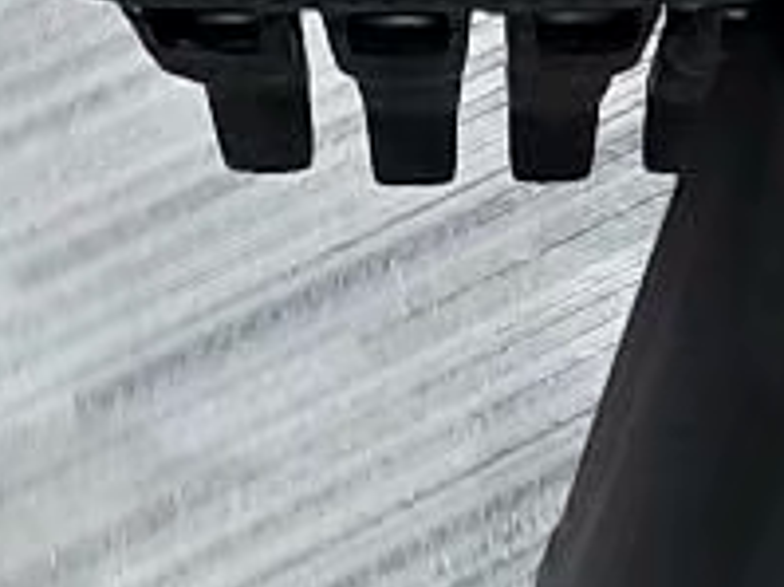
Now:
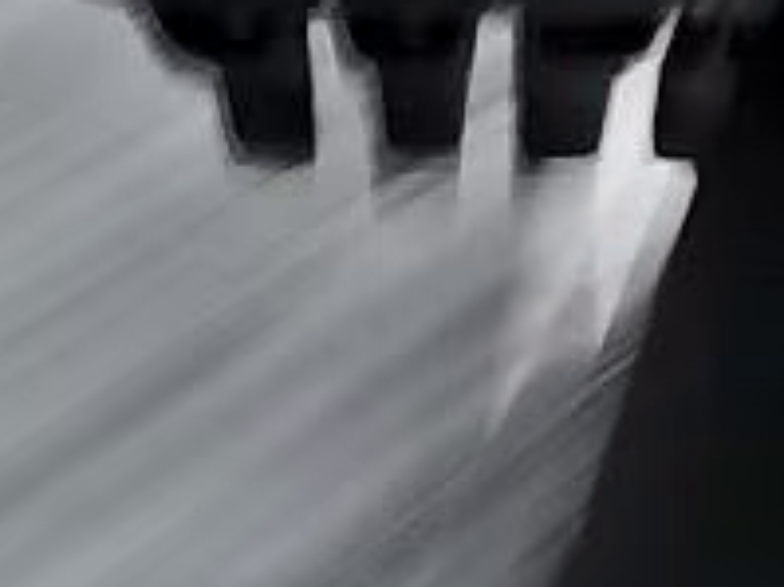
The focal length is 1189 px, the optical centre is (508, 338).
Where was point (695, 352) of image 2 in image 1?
on the gripper
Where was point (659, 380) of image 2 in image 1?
on the gripper
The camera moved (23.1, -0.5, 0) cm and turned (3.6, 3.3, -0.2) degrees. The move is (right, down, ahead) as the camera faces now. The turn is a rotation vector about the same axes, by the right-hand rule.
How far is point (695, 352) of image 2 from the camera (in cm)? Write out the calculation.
Same point in image 1: it moves with the camera, so can't triangulate
Depth by eye ≈ 7.0 cm
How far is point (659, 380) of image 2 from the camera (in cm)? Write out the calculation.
Same point in image 1: it moves with the camera, so can't triangulate
Depth by eye ≈ 7.3 cm
